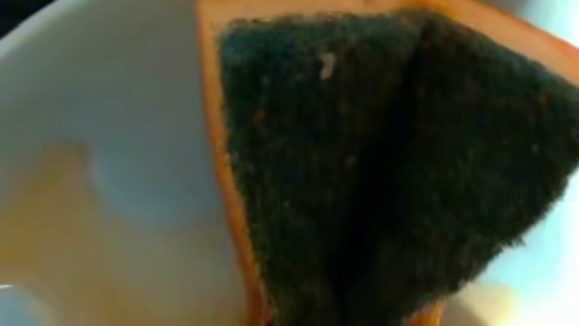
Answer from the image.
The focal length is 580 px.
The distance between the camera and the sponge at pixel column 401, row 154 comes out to 7.8 cm.
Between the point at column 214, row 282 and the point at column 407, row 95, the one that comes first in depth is the point at column 407, row 95.
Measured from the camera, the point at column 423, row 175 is 7.7 cm away.
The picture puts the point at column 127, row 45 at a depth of 8.9 cm.
